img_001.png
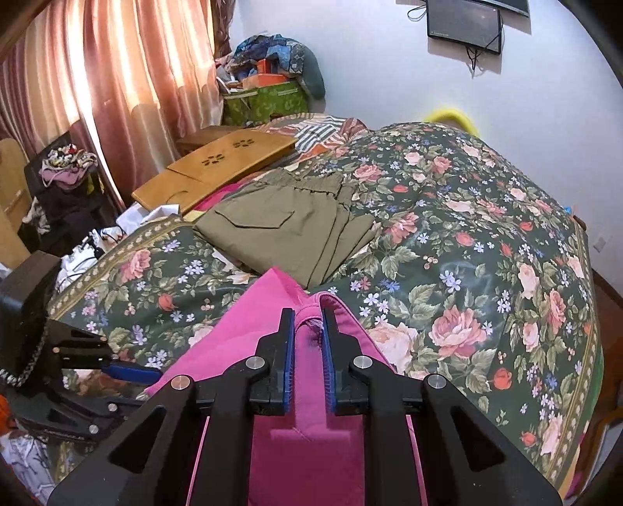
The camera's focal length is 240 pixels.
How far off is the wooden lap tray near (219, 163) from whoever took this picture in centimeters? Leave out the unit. 66.4
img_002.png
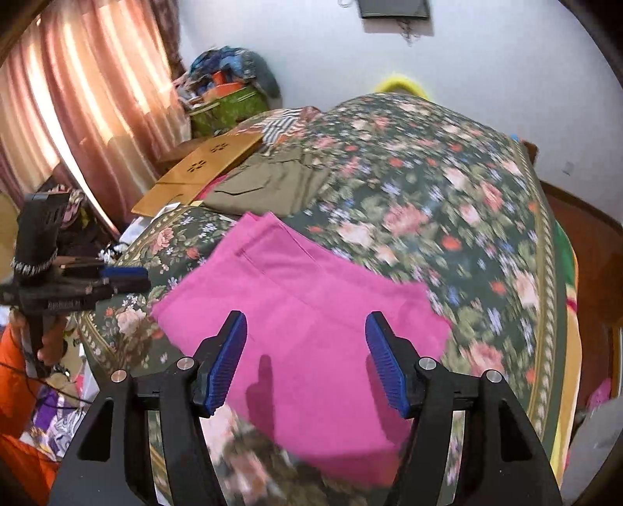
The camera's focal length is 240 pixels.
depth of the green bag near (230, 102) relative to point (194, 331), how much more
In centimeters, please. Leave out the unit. 112.7
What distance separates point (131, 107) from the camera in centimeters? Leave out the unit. 111.4
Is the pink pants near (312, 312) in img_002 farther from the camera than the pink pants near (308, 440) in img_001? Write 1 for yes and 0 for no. 1
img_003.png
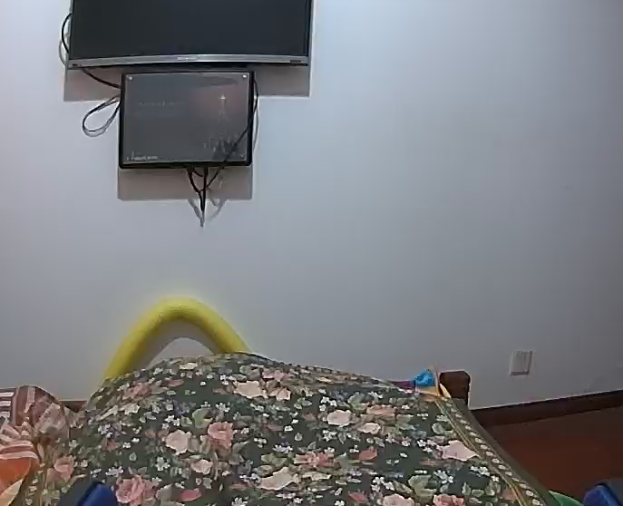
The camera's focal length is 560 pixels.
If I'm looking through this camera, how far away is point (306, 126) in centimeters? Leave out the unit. 172.9
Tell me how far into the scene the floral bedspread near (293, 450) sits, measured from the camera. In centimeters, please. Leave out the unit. 78.5
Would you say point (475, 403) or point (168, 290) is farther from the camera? point (475, 403)
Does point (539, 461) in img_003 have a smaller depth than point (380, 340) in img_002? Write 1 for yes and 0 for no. 0
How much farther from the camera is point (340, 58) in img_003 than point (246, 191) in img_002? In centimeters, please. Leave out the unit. 129.7
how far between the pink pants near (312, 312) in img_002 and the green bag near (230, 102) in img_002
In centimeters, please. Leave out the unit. 166.6
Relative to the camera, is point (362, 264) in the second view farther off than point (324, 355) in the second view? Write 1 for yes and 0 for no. 1
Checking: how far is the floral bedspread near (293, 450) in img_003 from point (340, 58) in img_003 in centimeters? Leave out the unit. 130.9
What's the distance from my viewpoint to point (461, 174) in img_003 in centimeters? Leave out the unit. 185.4
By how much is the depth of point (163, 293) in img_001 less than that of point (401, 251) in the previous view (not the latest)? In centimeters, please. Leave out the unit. 4.4
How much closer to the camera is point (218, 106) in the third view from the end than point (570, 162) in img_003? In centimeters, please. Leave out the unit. 55.1
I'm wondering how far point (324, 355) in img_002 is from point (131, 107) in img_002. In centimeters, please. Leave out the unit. 193.8
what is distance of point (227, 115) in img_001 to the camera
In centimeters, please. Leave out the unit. 144.5
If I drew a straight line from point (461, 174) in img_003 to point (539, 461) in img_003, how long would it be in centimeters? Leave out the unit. 105.8
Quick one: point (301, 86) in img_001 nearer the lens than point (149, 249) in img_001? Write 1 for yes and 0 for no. 0
